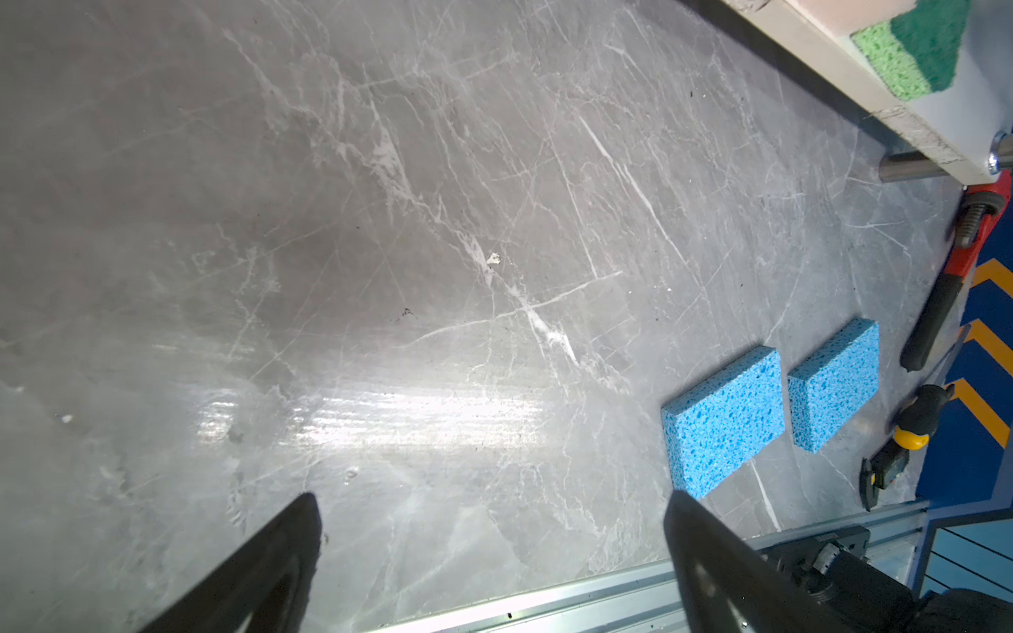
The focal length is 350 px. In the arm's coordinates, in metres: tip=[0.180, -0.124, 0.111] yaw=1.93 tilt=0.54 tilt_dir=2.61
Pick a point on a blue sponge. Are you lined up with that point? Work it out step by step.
Blue sponge: pixel (723, 420)
Going straight down, the gripper lands at: (415, 391)
Offset right in the image ≈ 0.228 m
Offset up in the image ≈ -0.052 m
Image right, in the arm's axes = (cos(yaw), sin(yaw)) = (cos(1.93), sin(1.93)) = (-0.352, 0.936)
Image up, in the arm's axes = (-sin(yaw), cos(yaw)) = (-0.936, -0.352)
Move = offset right · image right + offset up · image up = 0.228 · (-0.352, 0.936) + (-0.052) · (-0.936, -0.352) = (-0.032, 0.232) m
Goal = tip + move = (0.180, -0.124) + (-0.032, 0.232) = (0.148, 0.108) m
Distance to move = √((-0.032)² + 0.232²) = 0.234 m
Lined up (within 0.02 m)? 0.234 ≥ 0.02, so no
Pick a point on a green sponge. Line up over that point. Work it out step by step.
Green sponge: pixel (909, 47)
Going straight down, the gripper lands at: (415, 391)
Offset right in the image ≈ 0.237 m
Offset up in the image ≈ 0.162 m
Image right, in the arm's axes = (cos(yaw), sin(yaw)) = (cos(1.93), sin(1.93)) = (-0.352, 0.936)
Image up, in the arm's axes = (-sin(yaw), cos(yaw)) = (-0.936, -0.352)
Move = offset right · image right + offset up · image up = 0.237 · (-0.352, 0.936) + 0.162 · (-0.936, -0.352) = (-0.235, 0.165) m
Goal = tip + move = (0.180, -0.124) + (-0.235, 0.165) = (-0.055, 0.041) m
Distance to move = √((-0.235)² + 0.165²) = 0.287 m
Lined up already (within 0.02 m)? 0.287 ≥ 0.02, so no
